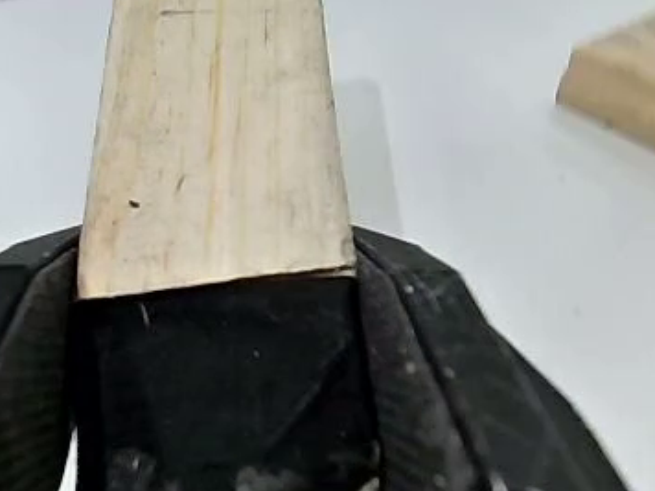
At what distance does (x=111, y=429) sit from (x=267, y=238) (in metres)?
0.04

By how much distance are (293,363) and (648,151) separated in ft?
0.74

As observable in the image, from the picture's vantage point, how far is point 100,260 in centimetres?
8.0

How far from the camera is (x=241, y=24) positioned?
0.350ft

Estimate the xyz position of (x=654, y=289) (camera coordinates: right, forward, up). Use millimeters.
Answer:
(100, 197, -13)

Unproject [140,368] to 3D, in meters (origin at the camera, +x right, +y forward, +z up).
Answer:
(-0.026, 0.075, -0.017)

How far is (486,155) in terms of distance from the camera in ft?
0.81

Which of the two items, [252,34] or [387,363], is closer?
[387,363]

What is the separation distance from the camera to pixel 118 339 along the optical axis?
7.6 cm

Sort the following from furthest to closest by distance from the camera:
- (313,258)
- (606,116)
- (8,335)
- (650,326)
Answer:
1. (606,116)
2. (650,326)
3. (313,258)
4. (8,335)

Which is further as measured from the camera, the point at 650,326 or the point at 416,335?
the point at 650,326

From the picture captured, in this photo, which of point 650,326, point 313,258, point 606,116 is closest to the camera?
point 313,258

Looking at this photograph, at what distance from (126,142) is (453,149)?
18.4 cm

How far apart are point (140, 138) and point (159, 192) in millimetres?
12

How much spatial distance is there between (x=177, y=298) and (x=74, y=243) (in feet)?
0.06

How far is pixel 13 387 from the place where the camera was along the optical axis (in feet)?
0.19

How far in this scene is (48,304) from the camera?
7.0 centimetres

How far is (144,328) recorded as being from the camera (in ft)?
0.25

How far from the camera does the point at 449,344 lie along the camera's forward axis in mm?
65

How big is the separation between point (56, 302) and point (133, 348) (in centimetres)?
1.3

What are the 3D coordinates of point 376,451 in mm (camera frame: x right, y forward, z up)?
(6, 77, -27)

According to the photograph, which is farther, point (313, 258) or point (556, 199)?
point (556, 199)

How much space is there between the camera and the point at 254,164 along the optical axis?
9.1cm
